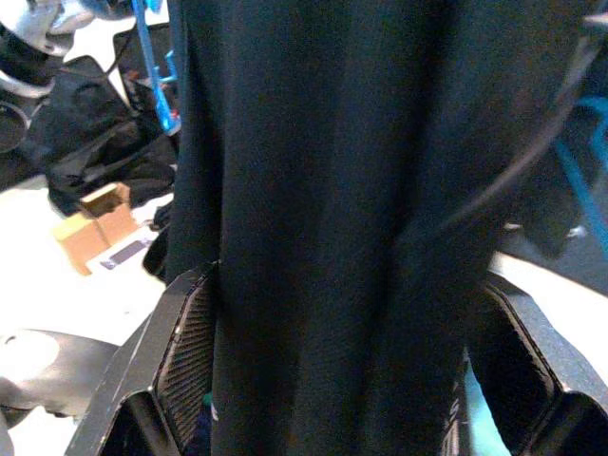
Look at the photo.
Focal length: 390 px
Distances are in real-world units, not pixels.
### Measure the straight-line distance from the spot at x=98, y=420 to the spot at x=273, y=71. No need to be exact. Write numbers in words.
three inches

### Could you estimate how far the spot at x=273, y=71 is from the camera? No need to be exact. Write numbers in words.
three inches

### Find the depth of the spot at x=378, y=300. No need to be exact. Write numbers in words.
three inches

### Please tell me the depth of the spot at x=332, y=189 as seen from the camera. No need to be exact. Write numbers in words.
three inches

